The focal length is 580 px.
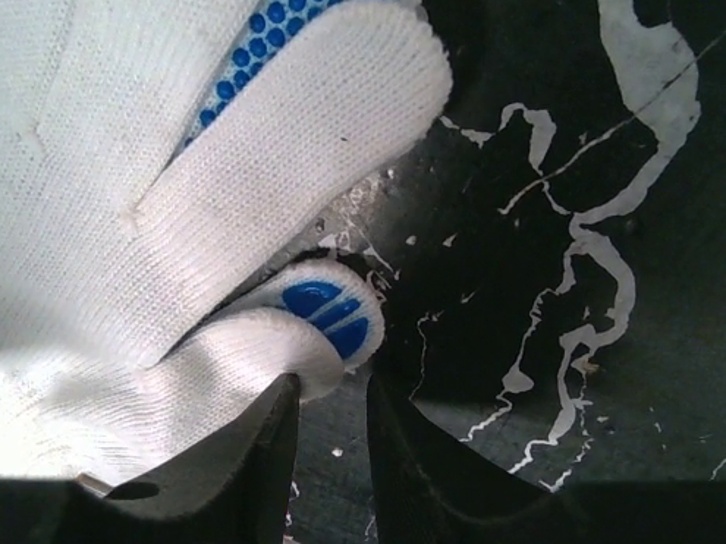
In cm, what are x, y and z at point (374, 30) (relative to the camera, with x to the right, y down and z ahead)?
(0.2, -3.9, 9.5)

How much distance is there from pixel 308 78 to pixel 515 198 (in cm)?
4.7

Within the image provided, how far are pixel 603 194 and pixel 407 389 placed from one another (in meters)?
0.067

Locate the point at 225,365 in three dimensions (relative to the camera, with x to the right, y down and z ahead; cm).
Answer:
(-3.5, 2.4, 14.5)

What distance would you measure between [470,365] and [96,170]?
9.6 cm

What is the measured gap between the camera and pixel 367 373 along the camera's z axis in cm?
15.0

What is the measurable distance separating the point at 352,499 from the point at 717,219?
12.6 centimetres

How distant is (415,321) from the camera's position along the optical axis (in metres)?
0.138

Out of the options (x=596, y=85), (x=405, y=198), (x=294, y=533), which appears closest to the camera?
(x=596, y=85)

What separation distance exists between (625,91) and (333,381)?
0.088 metres

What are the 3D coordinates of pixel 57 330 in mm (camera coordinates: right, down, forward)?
(-81, 16, 150)

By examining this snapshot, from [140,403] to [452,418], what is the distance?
0.084 metres

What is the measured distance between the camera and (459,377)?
0.464ft

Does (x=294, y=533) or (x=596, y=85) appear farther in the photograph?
(x=294, y=533)

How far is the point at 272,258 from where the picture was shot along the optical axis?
0.135 metres

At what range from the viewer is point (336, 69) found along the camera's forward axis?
0.329ft

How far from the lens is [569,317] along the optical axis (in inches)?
4.94

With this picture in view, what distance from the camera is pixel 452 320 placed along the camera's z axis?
13.4 centimetres

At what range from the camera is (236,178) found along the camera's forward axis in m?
0.117

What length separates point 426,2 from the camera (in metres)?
0.104

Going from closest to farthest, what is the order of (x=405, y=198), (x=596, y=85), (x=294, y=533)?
1. (x=596, y=85)
2. (x=405, y=198)
3. (x=294, y=533)

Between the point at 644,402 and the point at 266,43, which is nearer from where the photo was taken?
the point at 266,43

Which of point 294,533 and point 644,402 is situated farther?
point 294,533
